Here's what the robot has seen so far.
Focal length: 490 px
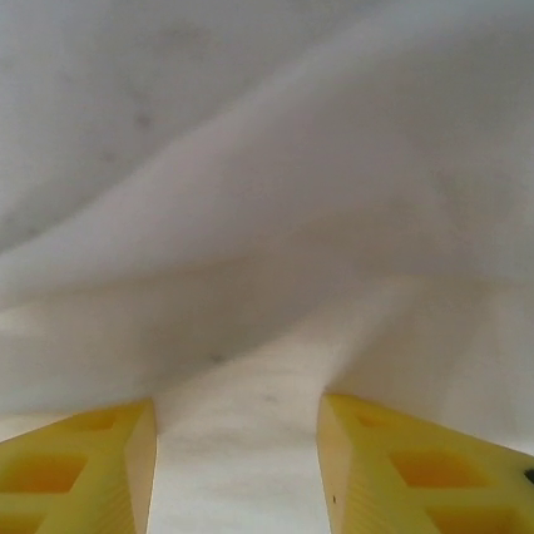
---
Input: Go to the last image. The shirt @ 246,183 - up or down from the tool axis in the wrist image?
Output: Up.
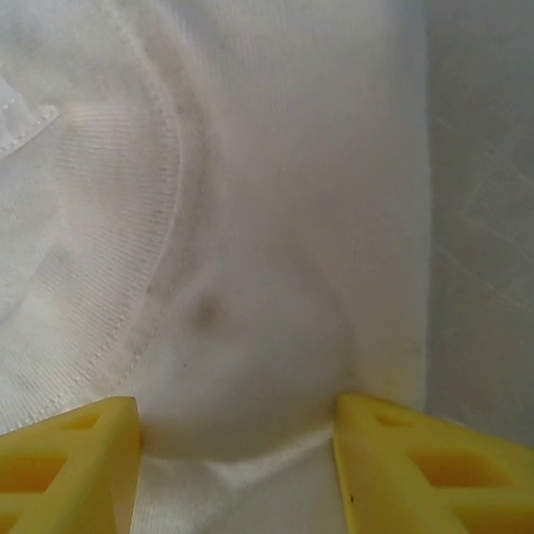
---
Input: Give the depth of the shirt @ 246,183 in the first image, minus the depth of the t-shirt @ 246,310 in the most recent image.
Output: -2.6 cm.
